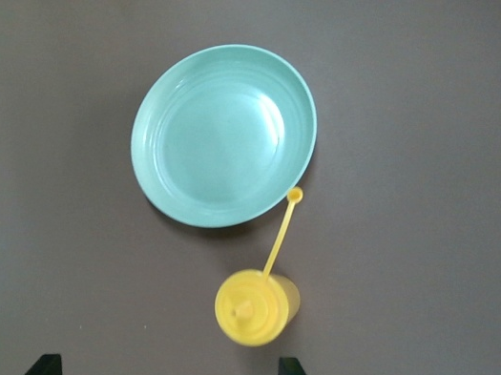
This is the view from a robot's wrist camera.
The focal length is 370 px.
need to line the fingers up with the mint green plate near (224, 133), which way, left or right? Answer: right
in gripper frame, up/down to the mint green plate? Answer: 137 millimetres up
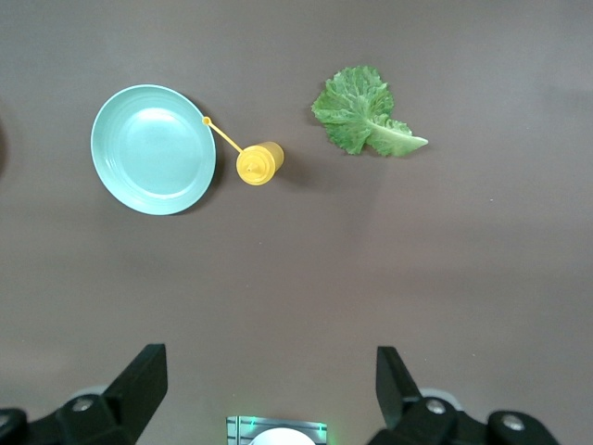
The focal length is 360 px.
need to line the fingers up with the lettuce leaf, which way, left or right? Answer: right
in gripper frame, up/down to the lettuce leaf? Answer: 190 millimetres up
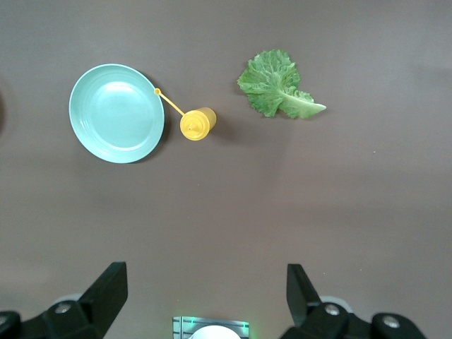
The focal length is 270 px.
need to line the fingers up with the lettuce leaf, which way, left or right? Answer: right
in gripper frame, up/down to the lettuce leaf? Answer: 193 millimetres up
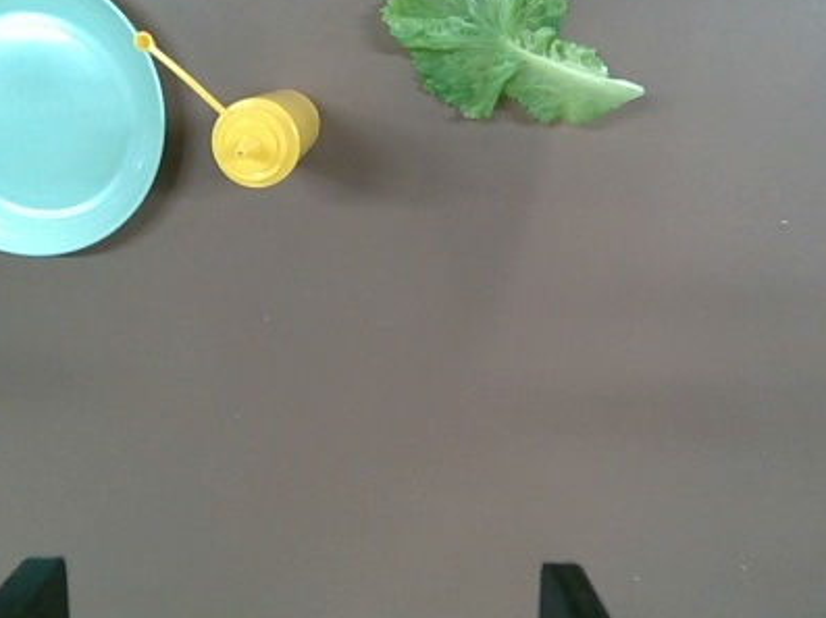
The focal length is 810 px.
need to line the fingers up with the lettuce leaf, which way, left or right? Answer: right
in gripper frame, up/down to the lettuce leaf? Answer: 199 millimetres up
